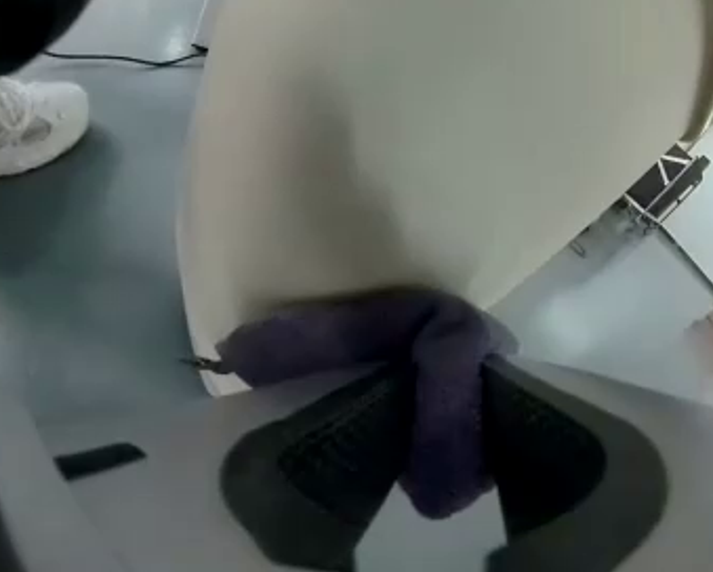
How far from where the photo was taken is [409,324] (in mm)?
115

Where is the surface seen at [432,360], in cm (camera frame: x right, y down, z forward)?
(2.4, 2.5, 10.5)

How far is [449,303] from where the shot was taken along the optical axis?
112mm

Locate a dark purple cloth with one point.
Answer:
[396,352]

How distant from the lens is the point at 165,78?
0.48 metres

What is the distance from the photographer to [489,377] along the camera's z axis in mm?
98

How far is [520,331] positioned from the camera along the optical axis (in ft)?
1.81

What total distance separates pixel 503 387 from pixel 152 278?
1.120ft

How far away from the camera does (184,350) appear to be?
298 millimetres

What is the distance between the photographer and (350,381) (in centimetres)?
9.8

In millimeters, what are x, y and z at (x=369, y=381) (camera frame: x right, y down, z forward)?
(3, 29, 99)

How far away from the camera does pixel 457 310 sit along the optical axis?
4.35 inches

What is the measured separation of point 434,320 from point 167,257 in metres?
0.33
